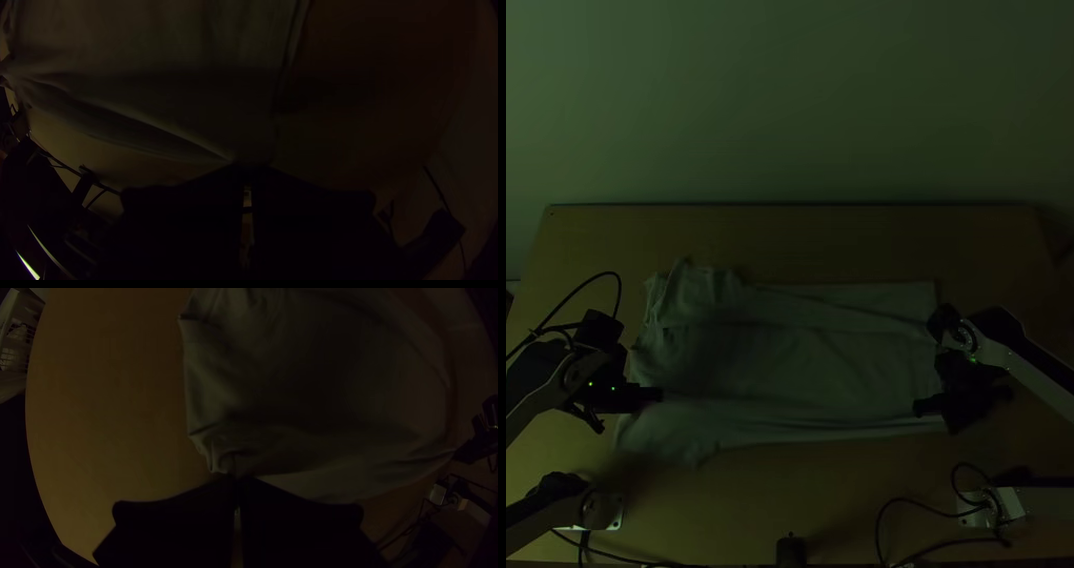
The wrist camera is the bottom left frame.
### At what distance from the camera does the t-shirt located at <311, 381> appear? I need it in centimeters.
Close to 14.5 cm.

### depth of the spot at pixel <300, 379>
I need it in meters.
The spot at pixel <300, 379> sits about 0.144 m away.

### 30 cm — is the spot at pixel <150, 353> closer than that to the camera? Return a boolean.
True

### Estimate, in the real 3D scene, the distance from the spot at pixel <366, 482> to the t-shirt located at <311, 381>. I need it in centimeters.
Straight line: 13.9 cm.

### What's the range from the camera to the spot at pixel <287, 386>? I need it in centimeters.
Approximately 14.4 cm.

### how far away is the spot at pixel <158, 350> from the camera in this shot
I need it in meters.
Maybe 0.144 m.

